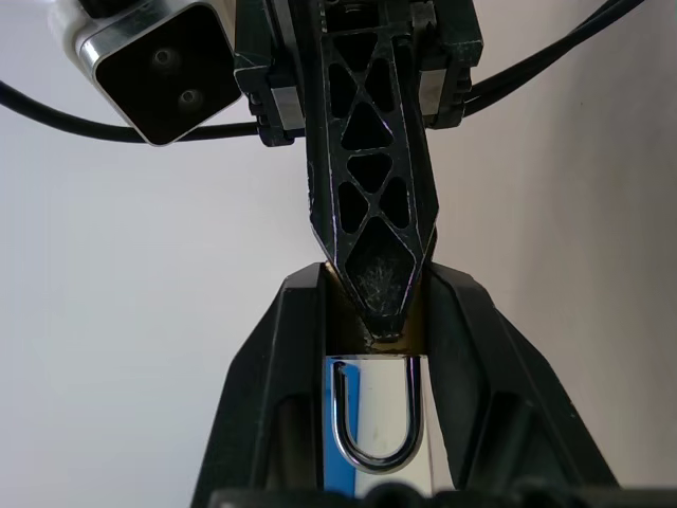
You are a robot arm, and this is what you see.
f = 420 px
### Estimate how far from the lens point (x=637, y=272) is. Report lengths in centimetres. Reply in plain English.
Looking through the camera, point (x=637, y=272) is about 15.5 centimetres away.

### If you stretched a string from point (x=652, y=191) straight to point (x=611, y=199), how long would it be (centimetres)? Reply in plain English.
The 3D distance between point (x=652, y=191) and point (x=611, y=199) comes to 1.9 centimetres.

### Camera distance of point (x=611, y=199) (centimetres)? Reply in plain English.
From the viewpoint of this photo, point (x=611, y=199) is 17.8 centimetres away.

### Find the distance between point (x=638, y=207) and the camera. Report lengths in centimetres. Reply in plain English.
In camera coordinates, point (x=638, y=207) has a depth of 16.3 centimetres.

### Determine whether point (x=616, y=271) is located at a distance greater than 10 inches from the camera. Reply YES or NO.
NO

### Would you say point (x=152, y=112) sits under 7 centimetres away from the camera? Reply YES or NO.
NO

